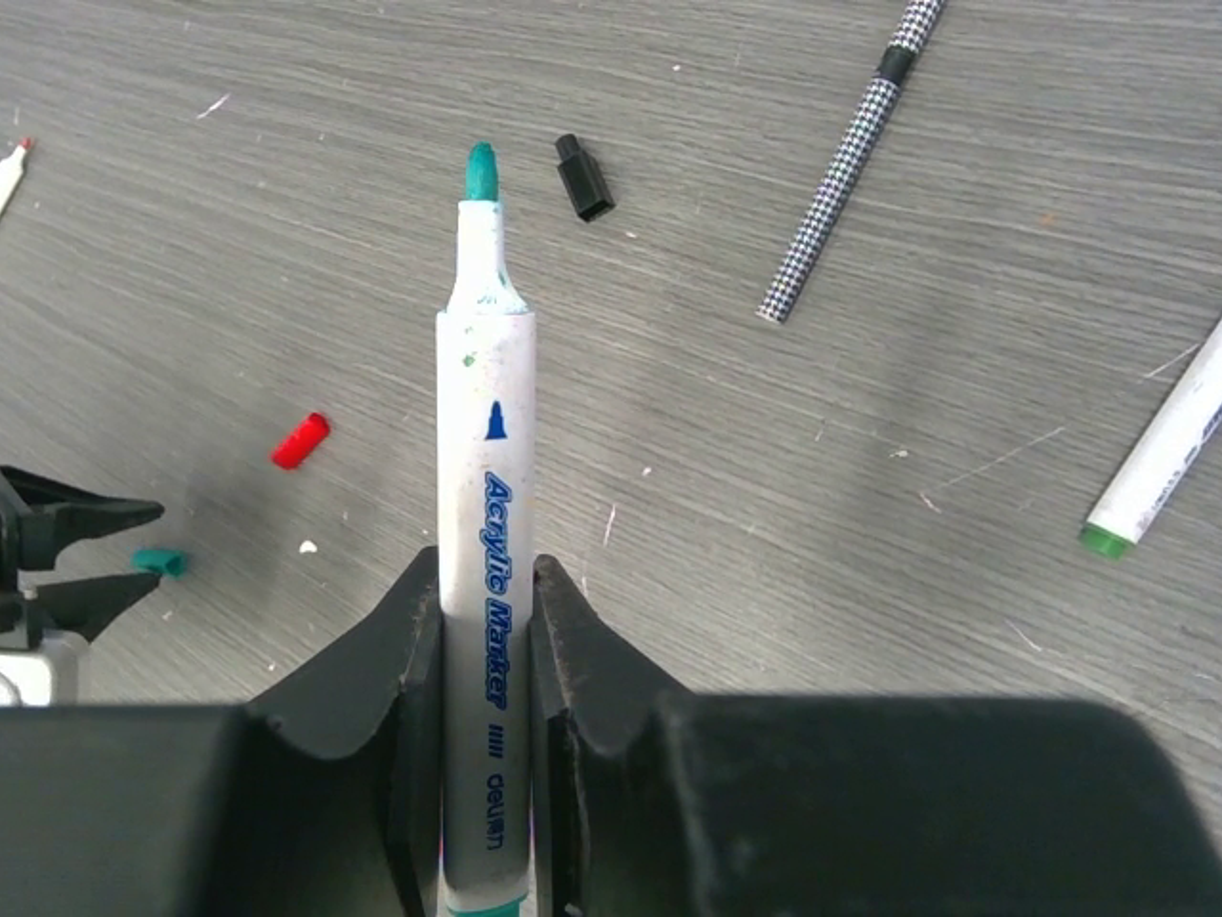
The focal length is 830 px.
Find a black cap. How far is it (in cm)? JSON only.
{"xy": [579, 174], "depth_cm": 31.6}
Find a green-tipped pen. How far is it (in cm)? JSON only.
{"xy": [1211, 394], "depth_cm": 22.3}
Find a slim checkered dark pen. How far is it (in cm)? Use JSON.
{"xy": [848, 170], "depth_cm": 27.3}
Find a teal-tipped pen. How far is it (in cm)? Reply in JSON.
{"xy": [485, 383], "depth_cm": 10.2}
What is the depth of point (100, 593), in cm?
38.8
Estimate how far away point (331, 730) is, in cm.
7.2
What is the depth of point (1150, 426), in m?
0.232
